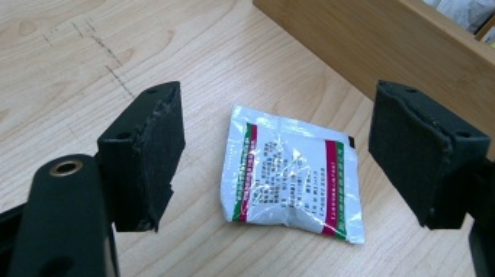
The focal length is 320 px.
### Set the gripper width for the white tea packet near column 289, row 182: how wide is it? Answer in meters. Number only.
0.079

